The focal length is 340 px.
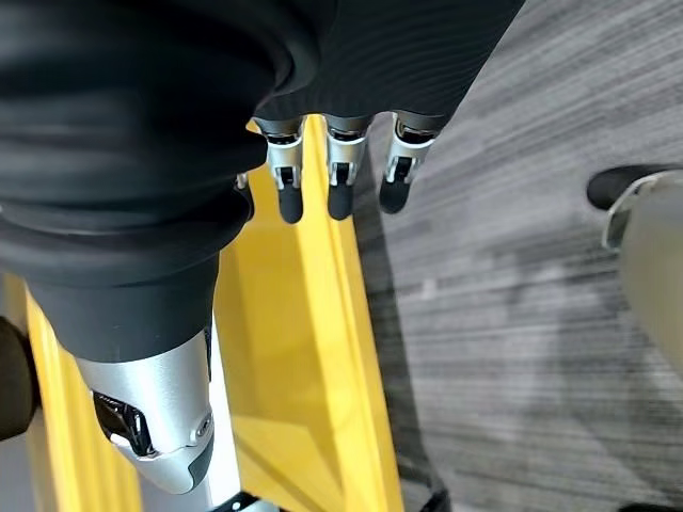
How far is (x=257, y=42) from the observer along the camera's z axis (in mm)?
54

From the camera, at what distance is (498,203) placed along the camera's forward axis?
21.45 inches

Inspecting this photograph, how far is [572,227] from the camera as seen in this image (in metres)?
0.487

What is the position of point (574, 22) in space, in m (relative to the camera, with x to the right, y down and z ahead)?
(0.352, -0.354, 0.470)

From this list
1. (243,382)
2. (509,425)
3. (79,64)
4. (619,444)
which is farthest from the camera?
(243,382)

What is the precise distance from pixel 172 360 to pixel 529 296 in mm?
573

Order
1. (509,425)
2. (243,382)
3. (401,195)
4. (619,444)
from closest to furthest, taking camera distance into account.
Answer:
(401,195) → (619,444) → (509,425) → (243,382)

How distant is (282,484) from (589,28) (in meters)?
0.897

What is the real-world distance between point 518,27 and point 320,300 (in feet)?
1.712

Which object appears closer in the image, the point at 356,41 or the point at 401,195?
the point at 356,41

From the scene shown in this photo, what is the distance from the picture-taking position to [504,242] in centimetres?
54.4

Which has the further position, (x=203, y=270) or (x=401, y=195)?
(x=401, y=195)

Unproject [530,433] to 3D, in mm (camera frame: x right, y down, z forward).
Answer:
(329, 258, 540)

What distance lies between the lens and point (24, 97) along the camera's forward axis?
0.138ft

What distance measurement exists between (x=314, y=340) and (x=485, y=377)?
29.9cm

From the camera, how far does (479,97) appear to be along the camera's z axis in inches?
21.77

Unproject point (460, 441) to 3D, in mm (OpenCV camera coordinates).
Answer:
(243, 305, 610)

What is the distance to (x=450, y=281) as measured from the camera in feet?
1.975

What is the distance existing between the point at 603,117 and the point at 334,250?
412 mm

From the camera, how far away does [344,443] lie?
0.540 meters

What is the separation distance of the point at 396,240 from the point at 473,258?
0.148 metres

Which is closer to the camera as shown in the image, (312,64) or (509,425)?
(312,64)

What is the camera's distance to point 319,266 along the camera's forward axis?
0.542 metres
